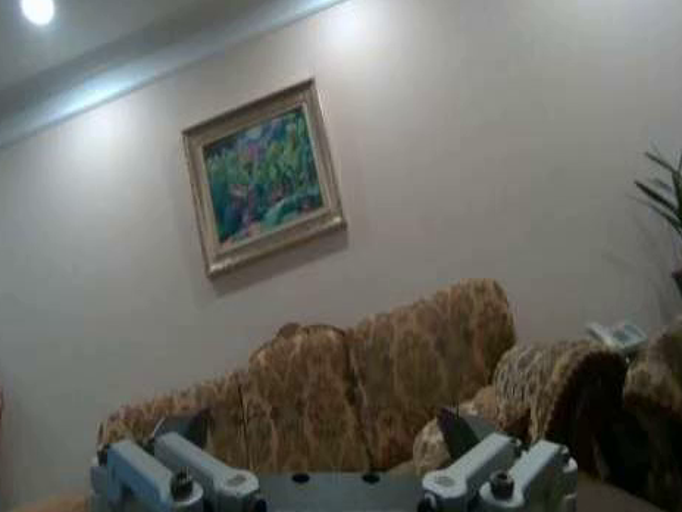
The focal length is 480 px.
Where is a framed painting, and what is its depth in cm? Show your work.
Location: (263, 187)
Edge pixels: (193, 192), (330, 163)
Span in the image = sqrt((330 - 193)**2 + (192 - 163)**2) = 140 px
Physical span ~ 80.7 cm
Distance = focal length * physical span / span in the image = 480 * 80.7 / 140 = 276.7 cm
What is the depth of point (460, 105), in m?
2.679
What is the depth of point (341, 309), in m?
2.626
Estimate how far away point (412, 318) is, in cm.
227.7
